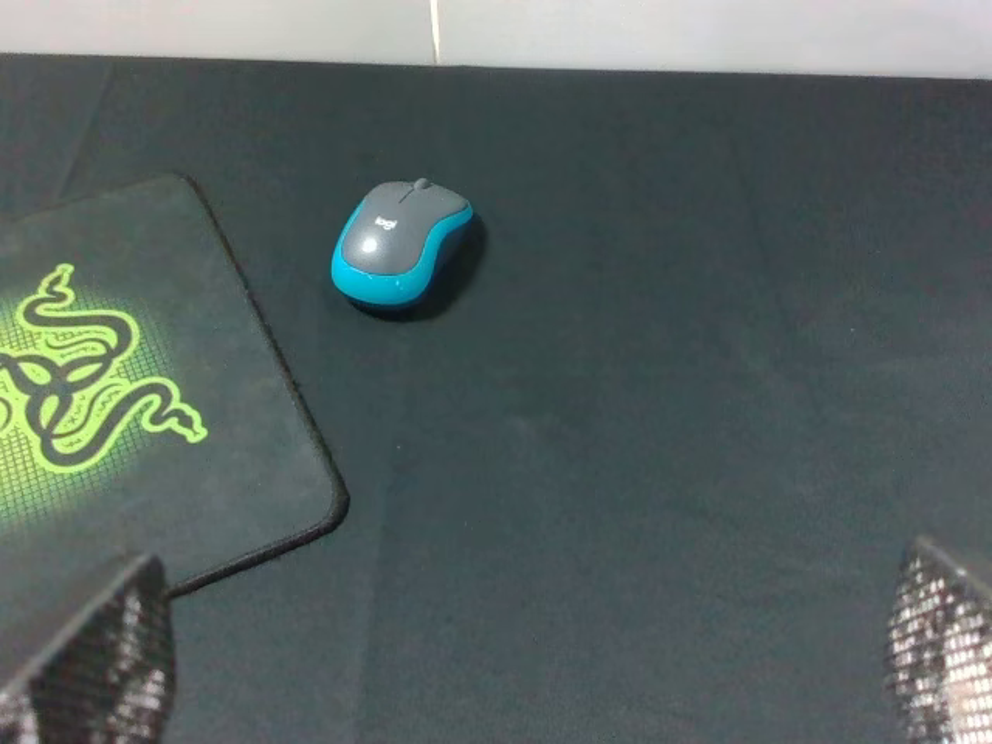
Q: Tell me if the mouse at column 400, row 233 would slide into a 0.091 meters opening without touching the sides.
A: yes
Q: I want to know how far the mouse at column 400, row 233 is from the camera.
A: It's roughly 0.487 meters from the lens.
